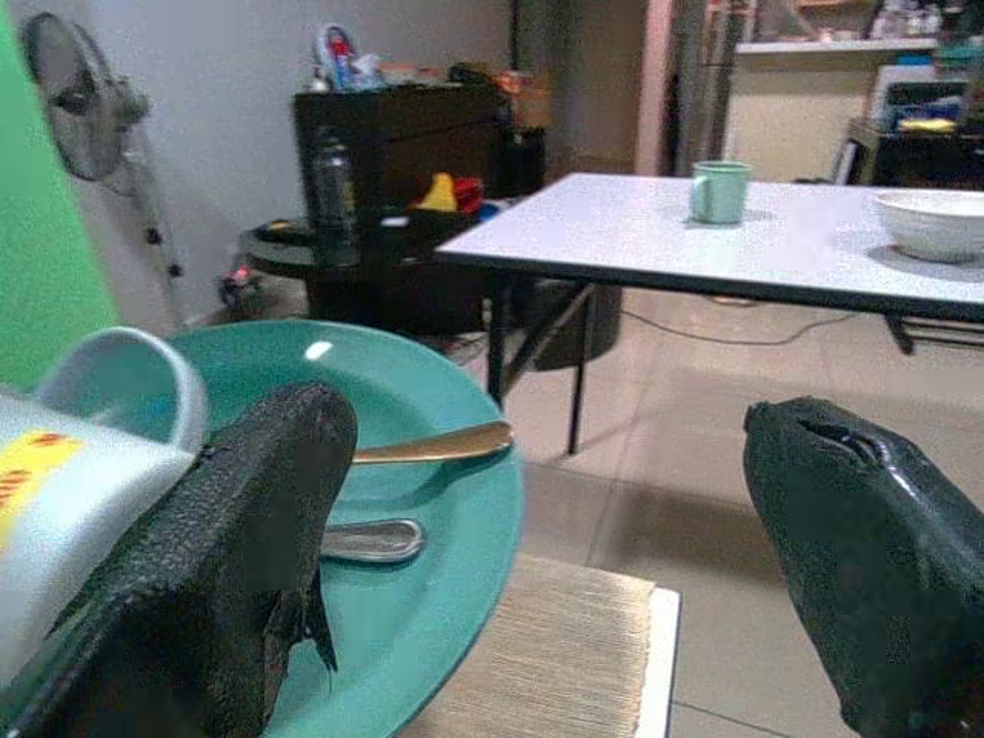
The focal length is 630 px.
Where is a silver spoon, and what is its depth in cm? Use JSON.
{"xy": [371, 538], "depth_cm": 18.7}
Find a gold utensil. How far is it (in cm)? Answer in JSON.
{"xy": [432, 443], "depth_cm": 20.3}
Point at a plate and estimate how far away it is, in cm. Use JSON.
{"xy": [423, 617], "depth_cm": 15.8}
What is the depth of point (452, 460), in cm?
20.2
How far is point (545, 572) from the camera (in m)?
0.264
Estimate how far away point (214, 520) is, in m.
0.064
